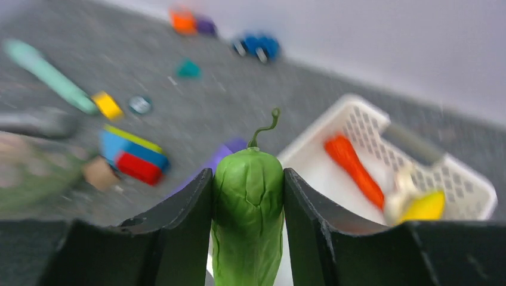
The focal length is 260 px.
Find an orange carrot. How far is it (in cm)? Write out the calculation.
Pixel: (339, 149)
Edges: (331, 139), (384, 199)
Span in pixels = √((384 − 331)² + (199 − 139)²) = 80 px
Real span ≈ 11.2 cm
Depth = focal length × real span ÷ span in pixels = 260 × 11.2 ÷ 80 = 36.4 cm
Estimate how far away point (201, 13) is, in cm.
57.2
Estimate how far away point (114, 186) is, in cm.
38.3
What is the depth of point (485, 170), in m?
0.406
